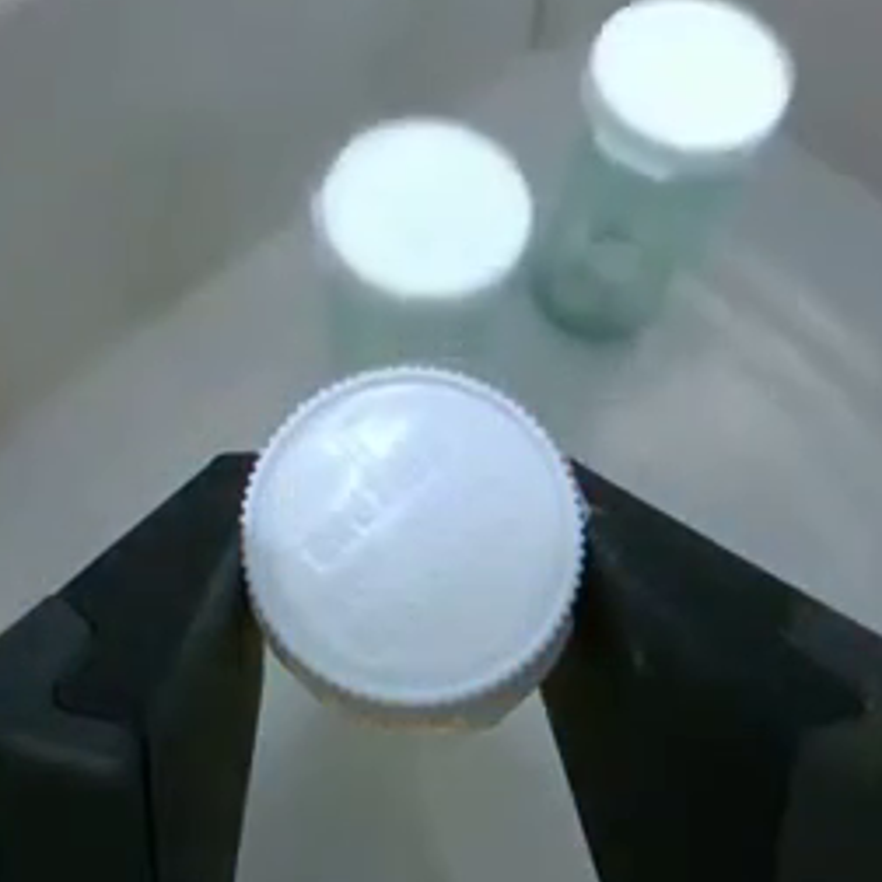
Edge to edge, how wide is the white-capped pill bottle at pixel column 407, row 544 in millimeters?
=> 27 millimetres
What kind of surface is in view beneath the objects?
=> A plain, pale grey surface
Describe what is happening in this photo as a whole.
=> A dark two-fingered gripper is holding an item topped with a white, ridged-edge cap. Behind it, two greenish, see-through containers with white lids stand on a pale surface. The background is blurry and greyish.
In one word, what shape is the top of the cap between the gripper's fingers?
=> Round
